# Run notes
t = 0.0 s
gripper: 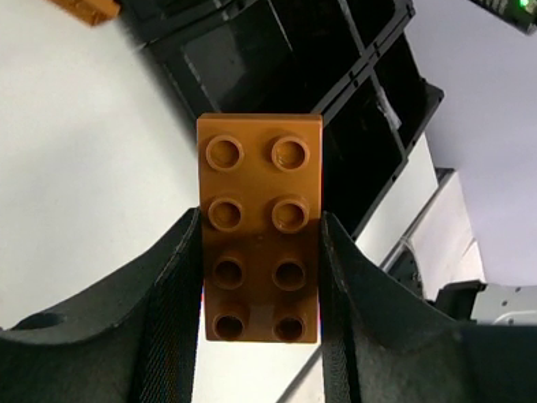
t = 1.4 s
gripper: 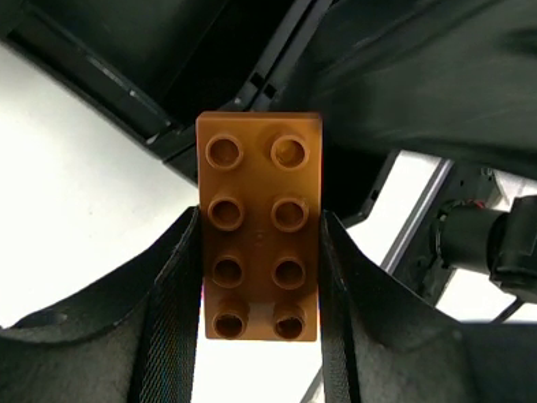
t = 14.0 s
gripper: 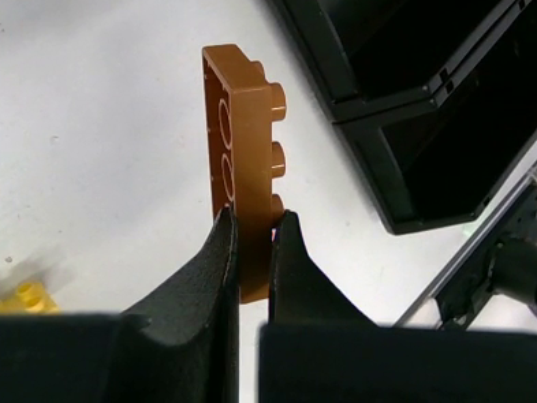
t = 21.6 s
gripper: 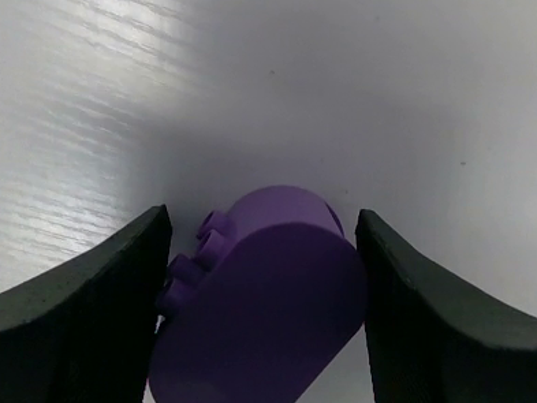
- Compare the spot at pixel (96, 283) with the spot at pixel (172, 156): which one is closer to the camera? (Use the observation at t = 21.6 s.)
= spot at pixel (96, 283)
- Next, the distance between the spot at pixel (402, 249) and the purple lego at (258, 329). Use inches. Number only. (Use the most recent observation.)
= 1.6
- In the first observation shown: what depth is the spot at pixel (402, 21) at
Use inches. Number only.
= 22.0
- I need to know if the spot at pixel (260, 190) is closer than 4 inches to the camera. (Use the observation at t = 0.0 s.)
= no
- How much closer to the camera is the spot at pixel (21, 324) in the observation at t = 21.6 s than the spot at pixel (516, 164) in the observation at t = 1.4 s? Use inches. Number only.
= 0.8
